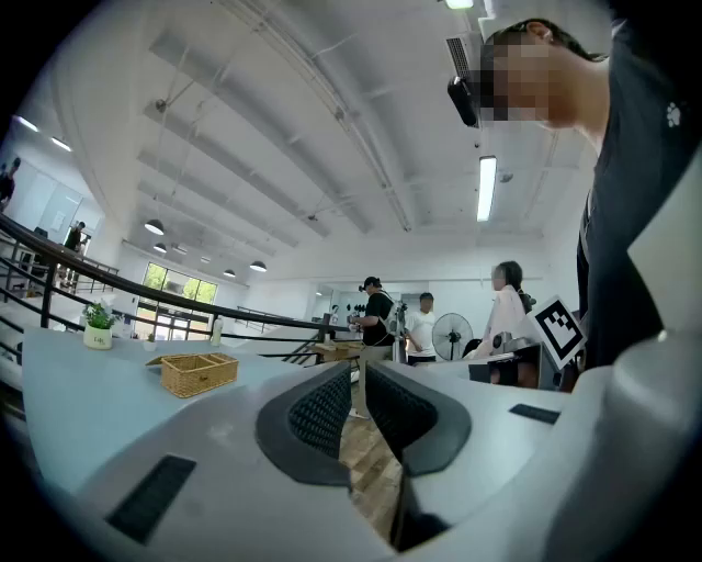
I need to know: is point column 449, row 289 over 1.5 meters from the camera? yes
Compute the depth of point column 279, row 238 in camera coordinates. 5.05 meters
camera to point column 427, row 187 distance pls 2.65 meters
